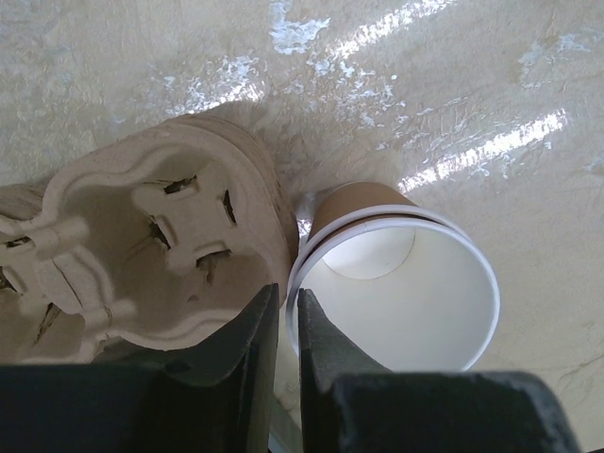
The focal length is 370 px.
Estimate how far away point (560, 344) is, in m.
0.286
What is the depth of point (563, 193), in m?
0.239
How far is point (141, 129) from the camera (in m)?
0.228
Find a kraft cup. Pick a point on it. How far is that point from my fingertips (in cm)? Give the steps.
Where the fingertips would meet: at (287, 290), depth ≈ 14.8 cm
Kraft cup: at (397, 276), depth ≈ 21.7 cm
Ahead = object depth - fingertip depth = 21.7 - 14.8 = 6.9 cm
Right of the fingertips ≈ 6.1 cm
Down from the fingertips ≈ 0.3 cm
Total distance = sqrt(ahead^2 + right^2 + down^2) = sqrt(6.9^2 + 6.1^2 + 0.3^2) = 9.2 cm
